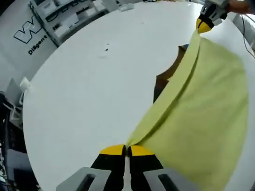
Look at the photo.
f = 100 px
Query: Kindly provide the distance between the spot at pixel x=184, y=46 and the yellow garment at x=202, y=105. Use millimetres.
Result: Approximately 165 mm.
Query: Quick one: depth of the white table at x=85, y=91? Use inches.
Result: The white table at x=85, y=91 sits about 8.2 in away.
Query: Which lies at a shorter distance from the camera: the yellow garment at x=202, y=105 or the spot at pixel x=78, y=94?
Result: The nearer one is the yellow garment at x=202, y=105.
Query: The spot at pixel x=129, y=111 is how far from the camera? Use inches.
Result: Roughly 6.2 in.
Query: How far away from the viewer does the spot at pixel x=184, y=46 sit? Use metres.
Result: Around 0.199 m.
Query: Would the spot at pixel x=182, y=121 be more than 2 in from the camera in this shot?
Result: Yes
